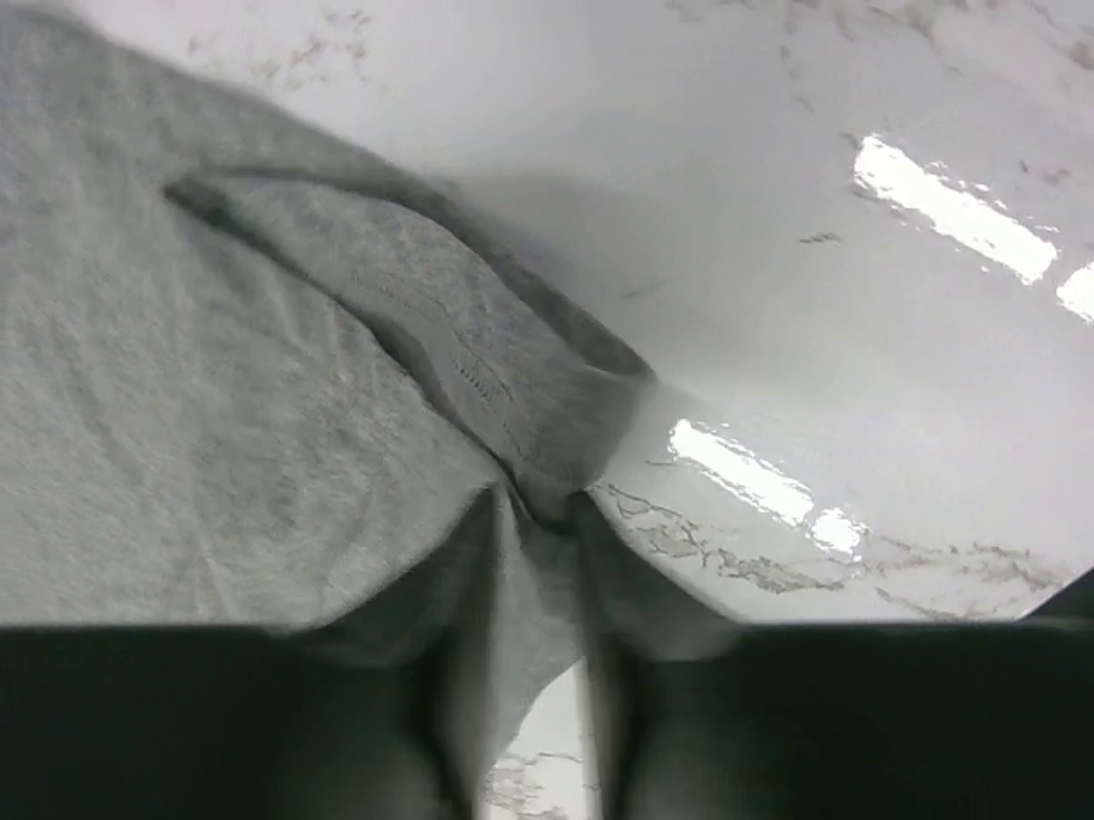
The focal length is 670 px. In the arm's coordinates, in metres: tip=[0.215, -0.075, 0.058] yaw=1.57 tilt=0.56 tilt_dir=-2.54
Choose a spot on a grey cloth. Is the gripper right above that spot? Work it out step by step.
Grey cloth: at (276, 363)
Where the gripper would land: (586, 428)
Offset right in the image ≈ -0.102 m
Offset up in the image ≈ 0.009 m
Image right, in the arm's axes = (cos(yaw), sin(yaw)) = (cos(1.57), sin(1.57)) = (0.001, 1.000)
Image up, in the arm's axes = (-sin(yaw), cos(yaw)) = (-1.000, 0.001)
Move = offset right × image right + offset up × image up = -0.102 × (0.001, 1.000) + 0.009 × (-1.000, 0.001) = (-0.009, -0.102) m
New position = tip + move = (0.215, -0.075) + (-0.009, -0.102) = (0.206, -0.177) m
Length of the move = √((-0.009)² + (-0.102)²) = 0.102 m
Lined up (within 0.02 m)? 0.102 ≥ 0.02, so no
